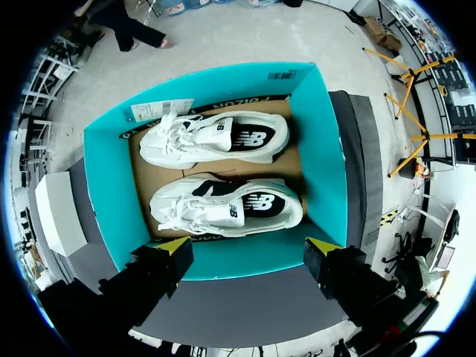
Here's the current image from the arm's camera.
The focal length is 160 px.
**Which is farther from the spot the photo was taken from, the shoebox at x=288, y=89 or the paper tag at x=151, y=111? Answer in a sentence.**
In this photo, of the shoebox at x=288, y=89 and the paper tag at x=151, y=111, the more distant one is the shoebox.

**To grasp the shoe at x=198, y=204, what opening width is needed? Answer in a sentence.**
From the image, the width of the shoe at x=198, y=204 is estimated at 0.087 m.

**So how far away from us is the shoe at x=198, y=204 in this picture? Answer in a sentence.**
The estimated depth of the shoe at x=198, y=204 from the camera is 0.232 m.

